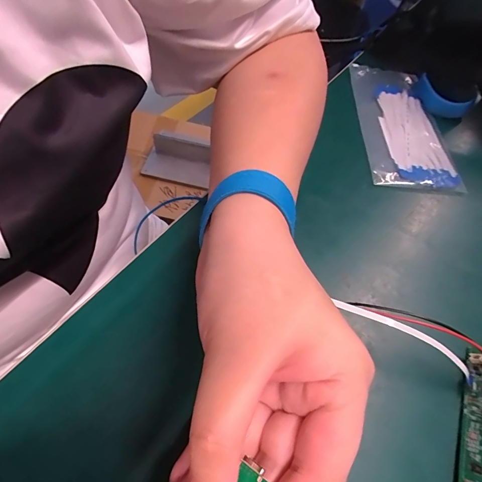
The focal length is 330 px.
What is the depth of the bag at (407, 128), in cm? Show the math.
Edge pixels: (352, 64), (465, 193)
Actual span ≈ 16.3 cm
Span in pixels = √((465 − 352)² + (193 − 64)²) = 171 px
Distance from the camera = focal length × actual span / span in pixels = 330 × 16.3 / 171 = 31.5 cm
